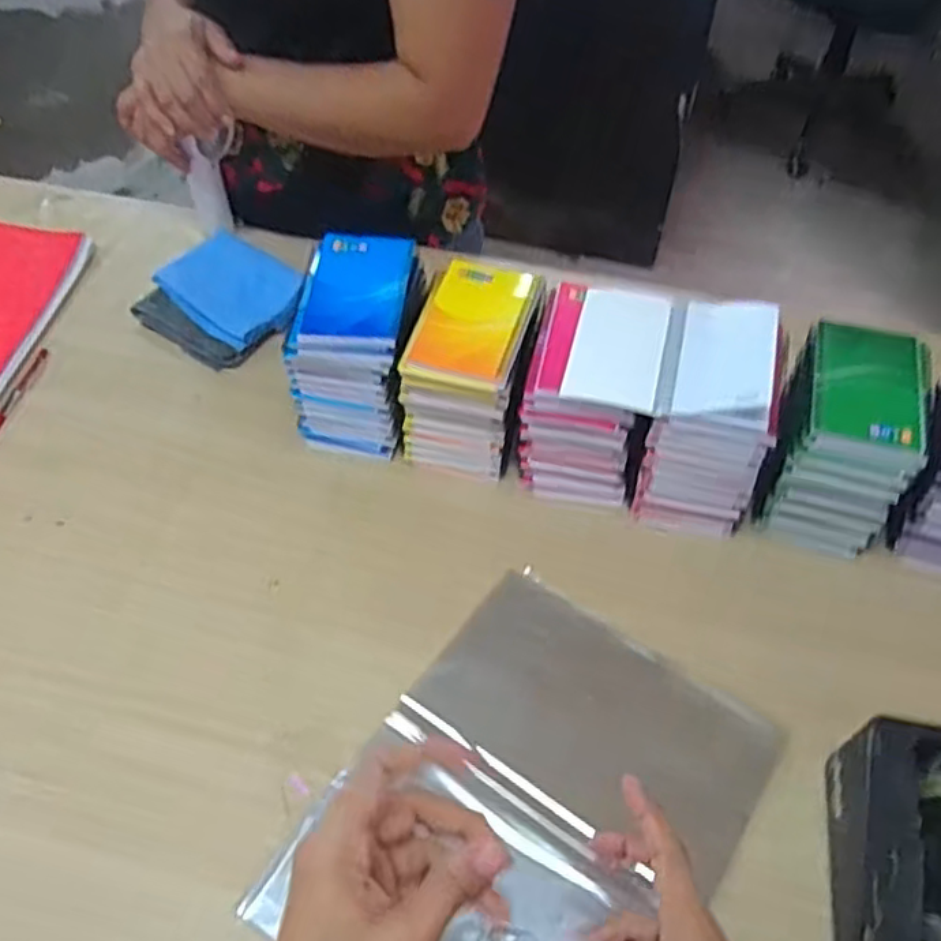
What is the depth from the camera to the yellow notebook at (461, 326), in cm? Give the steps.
Opposite edges: (486, 262), (442, 385)
True size across the view ≈ 10.8 cm
Apparent size = √((486 − 442)² + (385 − 262)²) = 131 px
Focal length ≈ 820 px
Depth = focal length × true size ÷ apparent size = 820 × 10.8 ÷ 131 = 67.6 cm
